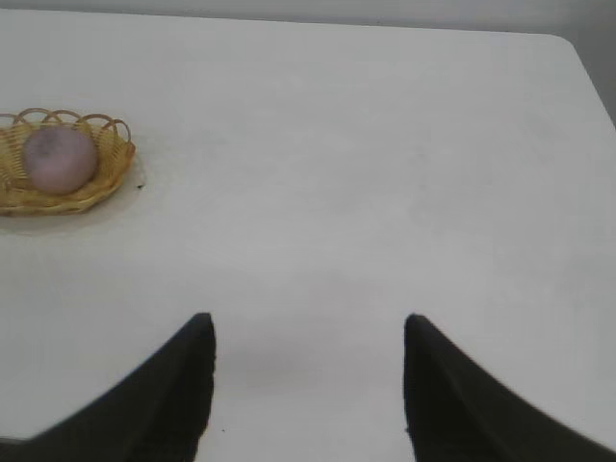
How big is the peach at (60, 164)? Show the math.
Actual span ≈ 6.5 cm
Opposite edges: (60, 125), (60, 193)
Span in the image = 193 - 125 = 68 px
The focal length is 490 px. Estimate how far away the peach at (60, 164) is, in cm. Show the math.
Depth = focal length * actual span / span in the image = 490 * 6.5 / 68 = 46.8 cm
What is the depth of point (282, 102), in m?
0.567
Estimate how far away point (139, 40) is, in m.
0.657
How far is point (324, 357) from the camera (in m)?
0.361
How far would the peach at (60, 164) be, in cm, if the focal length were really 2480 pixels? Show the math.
Depth = focal length * actual span / span in the image = 2480 * 6.5 / 68 = 237.1 cm
